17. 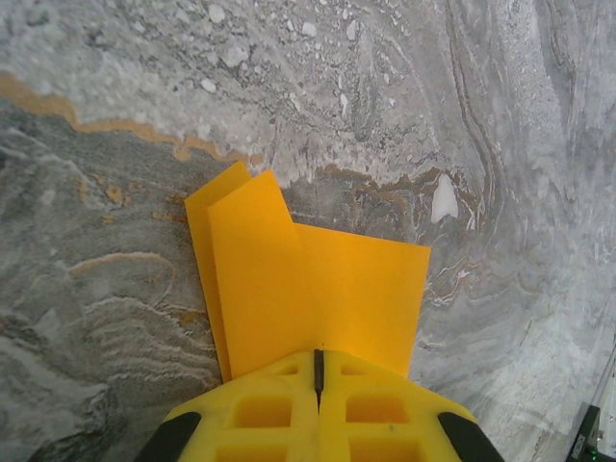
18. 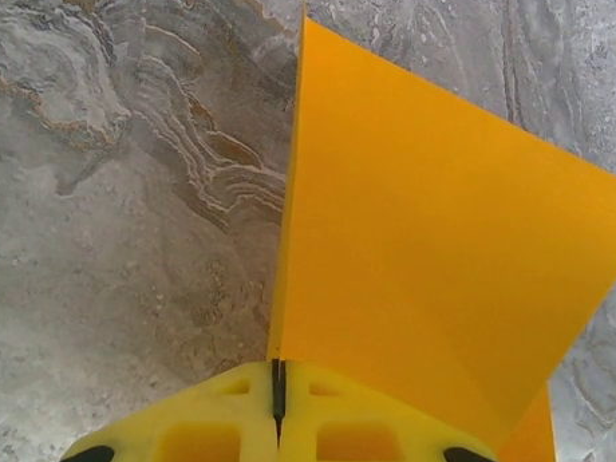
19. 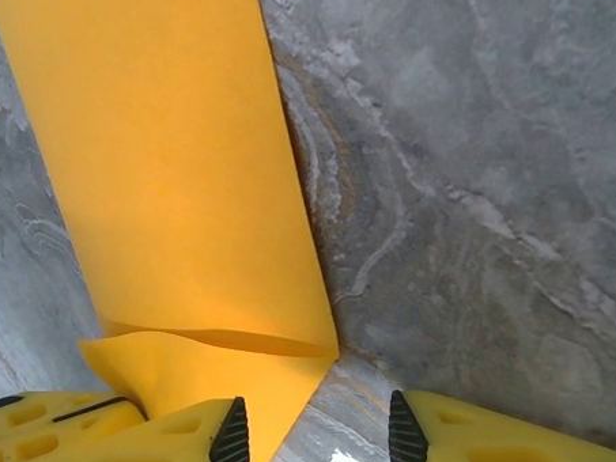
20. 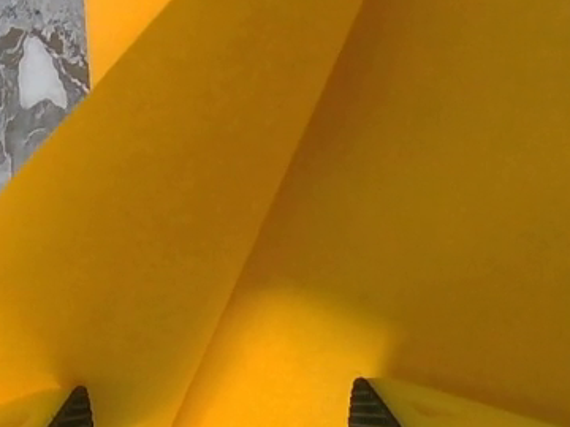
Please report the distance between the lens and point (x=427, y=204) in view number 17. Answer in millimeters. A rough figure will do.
approximately 133 mm

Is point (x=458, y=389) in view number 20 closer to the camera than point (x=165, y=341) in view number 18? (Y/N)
Y

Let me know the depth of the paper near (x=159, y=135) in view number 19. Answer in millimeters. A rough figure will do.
approximately 118 mm

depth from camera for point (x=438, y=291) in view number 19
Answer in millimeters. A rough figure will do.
approximately 84 mm

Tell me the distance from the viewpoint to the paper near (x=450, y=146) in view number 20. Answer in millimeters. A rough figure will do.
approximately 83 mm

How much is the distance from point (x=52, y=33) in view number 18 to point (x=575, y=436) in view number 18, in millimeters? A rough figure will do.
approximately 257 mm

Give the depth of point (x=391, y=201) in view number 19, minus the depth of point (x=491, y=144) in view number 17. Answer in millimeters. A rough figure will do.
-84 mm

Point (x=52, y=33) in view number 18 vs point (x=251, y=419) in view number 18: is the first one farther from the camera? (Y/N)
Y

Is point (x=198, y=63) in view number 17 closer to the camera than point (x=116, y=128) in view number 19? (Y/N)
Y

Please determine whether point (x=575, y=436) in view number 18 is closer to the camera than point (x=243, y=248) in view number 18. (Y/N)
N

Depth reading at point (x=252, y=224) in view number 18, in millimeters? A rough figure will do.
approximately 137 mm

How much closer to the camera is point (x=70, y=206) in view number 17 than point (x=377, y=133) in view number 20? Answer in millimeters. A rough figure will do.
32 mm

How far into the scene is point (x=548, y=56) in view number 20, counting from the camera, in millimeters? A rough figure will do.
approximately 74 mm

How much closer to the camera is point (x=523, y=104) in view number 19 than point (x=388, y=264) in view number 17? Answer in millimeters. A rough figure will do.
45 mm

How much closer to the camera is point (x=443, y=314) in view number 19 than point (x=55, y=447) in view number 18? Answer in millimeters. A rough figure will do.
28 mm

